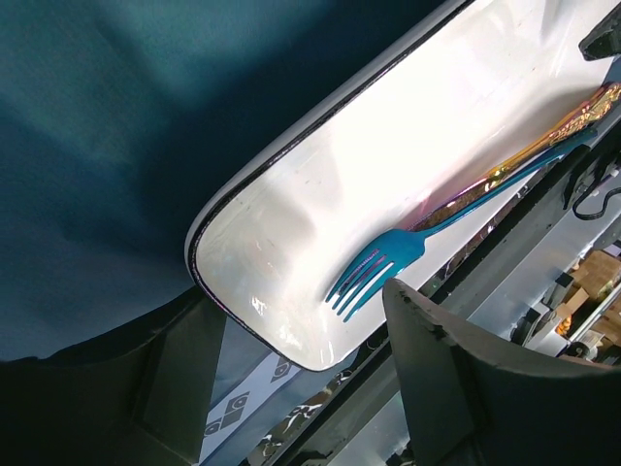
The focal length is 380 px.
Q1. What distance separates the spot at pixel (449, 42) from the camera?
1. 9.4 in
2. 6.2 in
A1. 2. 6.2 in

Q2. the depth at the spot at pixel (305, 35)?
1. 4.8 in
2. 9.4 in
A2. 1. 4.8 in

Q3. What's the z-distance of the spot at pixel (197, 114) from the camera?
1. 2.2 in
2. 4.5 in
3. 9.0 in
4. 1.1 in
A3. 2. 4.5 in

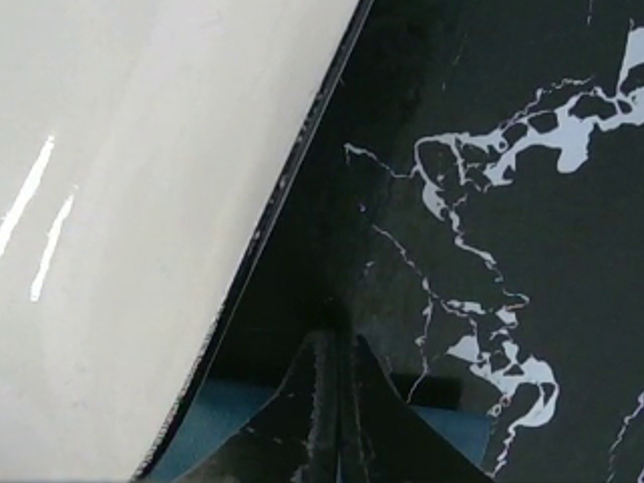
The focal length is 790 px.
Q4. What distance separates the spot at pixel (282, 186) from the camera?
1. 3.5 in
2. 2.4 in
3. 7.8 in
4. 5.3 in
A4. 4. 5.3 in

Q5. the depth at the spot at pixel (542, 284)?
1. 1.4 in
2. 0.7 in
3. 2.9 in
4. 6.2 in
A5. 4. 6.2 in

Q6. What's the z-distance of the spot at pixel (125, 182) from the camera?
1. 1.1 in
2. 2.3 in
3. 4.9 in
4. 10.2 in
A6. 3. 4.9 in

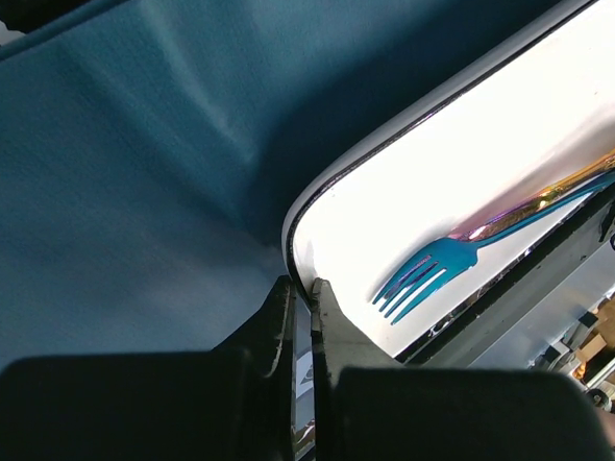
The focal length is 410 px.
Q7. What distance separates the spot at pixel (128, 87) from the camera?
1. 3.9 in
2. 6.2 in
A7. 1. 3.9 in

Q8. the depth at the spot at pixel (354, 298)?
1. 5.5 in
2. 8.1 in
A8. 2. 8.1 in

Q9. What's the z-distance of the spot at pixel (291, 160) from the camera?
1. 5.6 in
2. 12.1 in
A9. 1. 5.6 in

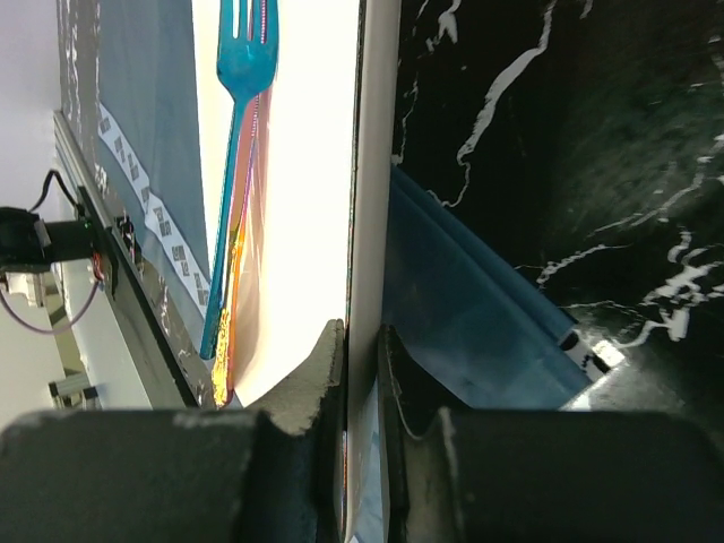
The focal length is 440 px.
Q10. What distance separates the spot at pixel (510, 146) from the camera?
1. 6.5 in
2. 3.5 in
3. 22.7 in
4. 12.1 in
A10. 1. 6.5 in

Q11. the depth at the spot at pixel (420, 173)?
1. 7.8 in
2. 11.6 in
A11. 1. 7.8 in

Q12. What's the z-distance of the spot at pixel (610, 398) from the camera?
1. 2.7 in
2. 13.2 in
3. 6.0 in
4. 1.2 in
A12. 3. 6.0 in

